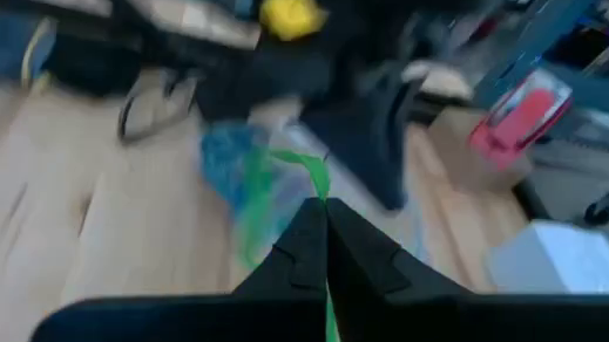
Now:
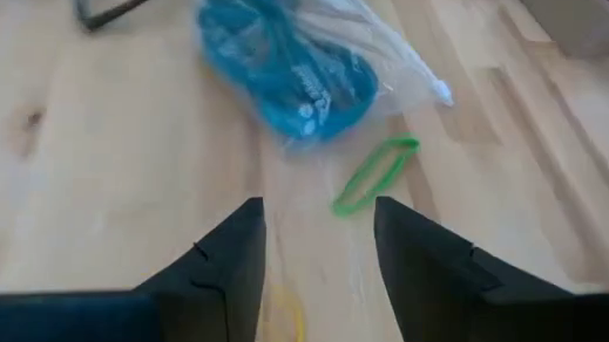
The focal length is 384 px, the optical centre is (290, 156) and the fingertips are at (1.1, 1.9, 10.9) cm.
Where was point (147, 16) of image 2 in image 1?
[164, 137]
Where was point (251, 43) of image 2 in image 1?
[235, 171]
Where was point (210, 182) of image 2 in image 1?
[197, 265]
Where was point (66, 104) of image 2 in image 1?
[107, 196]
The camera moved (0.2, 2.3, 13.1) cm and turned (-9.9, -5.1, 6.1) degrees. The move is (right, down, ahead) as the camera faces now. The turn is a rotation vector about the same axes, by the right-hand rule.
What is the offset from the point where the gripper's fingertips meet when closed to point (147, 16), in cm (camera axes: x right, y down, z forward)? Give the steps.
Match in image 1: (164, 137)
Lens distortion: small
Corrected for the turn = (164, 137) rotated by (9.9, 5.1, -6.1) degrees = (194, 82)
Disparity in y = 82 − 16 = 66 px
Pixels from centre = 82 − 156 = -74 px
Depth = (focal length × move down − pixels from centre × move ahead) / disparity = (384 × 2.3 − (-74) × 13.1) / 66 = (883.2 − (-969.4)) / 66 = 1852.6 / 66 = 28.1 cm
Right of the camera = (x − centre x) × depth / focal length = (147 − 290) × 28.1 / 384 = -10.5 cm
Down from the camera = (y − centre y) × depth / focal length = (16 − 156) × 28.1 / 384 = -10.2 cm
From the fingertips = (right, down, depth) − fingertips = (-10.5, -10.2, 28.1) − (1.1, 1.9, 10.9) = (-11.6, -12.1, 17.2) cm
Between the fingers? no
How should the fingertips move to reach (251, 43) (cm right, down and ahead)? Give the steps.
Match in image 1: (235, 171)
Lens distortion: small
Corrected for the turn = (235, 171) rotated by (9.9, 5.1, -6.1) degrees = (268, 109)
Disparity in y = 109 − 43 = 66 px
Pixels from centre = 109 − 156 = -47 px
Depth = (focal length × move down − pixels from centre × move ahead) / disparity = (384 × 2.3 − (-47) × 13.1) / 66 = (883.2 − (-615.7)) / 66 = 1498.9 / 66 = 22.7 cm
Right of the camera = (x − centre x) × depth / focal length = (251 − 290) × 22.7 / 384 = -2.3 cm
Down from the camera = (y − centre y) × depth / focal length = (43 − 156) × 22.7 / 384 = -6.7 cm
From the fingertips = (right, down, depth) − fingertips = (-2.3, -6.7, 22.7) − (1.1, 1.9, 10.9) = (-3.4, -8.6, 11.8) cm
Between the fingers? no
